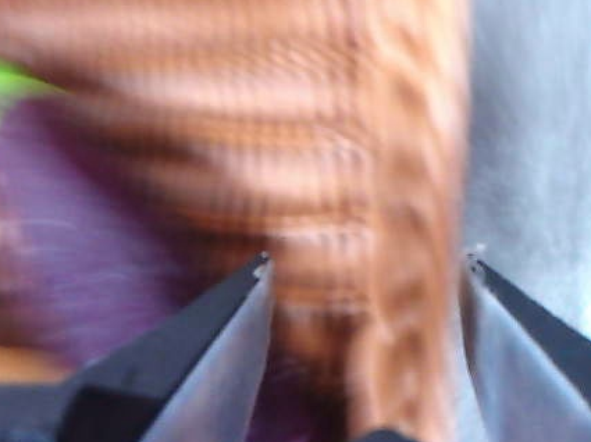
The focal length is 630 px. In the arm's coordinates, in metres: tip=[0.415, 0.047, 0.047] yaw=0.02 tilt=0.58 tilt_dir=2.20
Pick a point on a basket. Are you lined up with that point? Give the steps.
Basket: at (339, 67)
Spot straight below the gripper: (385, 266)
Gap right in the image ≈ -0.020 m
Gap up in the image ≈ 0.050 m
Image right, in the arm's axes = (cos(yaw), sin(yaw)) = (cos(0.02), sin(0.02)) = (1.000, 0.020)
Image up, in the arm's axes = (-sin(yaw), cos(yaw)) = (-0.020, 1.000)
Move = gap right × image right + gap up × image up = -0.020 × (1.000, 0.020) + 0.050 × (-0.020, 1.000) = (-0.021, 0.050) m
New position = tip + move = (0.415, 0.047) + (-0.021, 0.050) = (0.394, 0.097) m
Distance to move = √((-0.021)² + 0.050²) = 0.054 m
Lined up (within 0.02 m)? 0.054 ≥ 0.02, so no
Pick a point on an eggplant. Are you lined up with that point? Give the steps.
Eggplant: at (45, 232)
Spot straight below the gripper: (385, 266)
Gap right in the image ≈ -0.087 m
Gap up in the image ≈ 0.006 m
Image right, in the arm's axes = (cos(yaw), sin(yaw)) = (cos(0.02), sin(0.02)) = (1.000, 0.020)
Image up, in the arm's axes = (-sin(yaw), cos(yaw)) = (-0.020, 1.000)
Move = gap right × image right + gap up × image up = -0.087 × (1.000, 0.020) + 0.006 × (-0.020, 1.000) = (-0.087, 0.004) m
New position = tip + move = (0.415, 0.047) + (-0.087, 0.004) = (0.328, 0.051) m
Distance to move = √((-0.087)² + 0.004²) = 0.087 m
Lined up (within 0.02 m)? 0.087 ≥ 0.02, so no
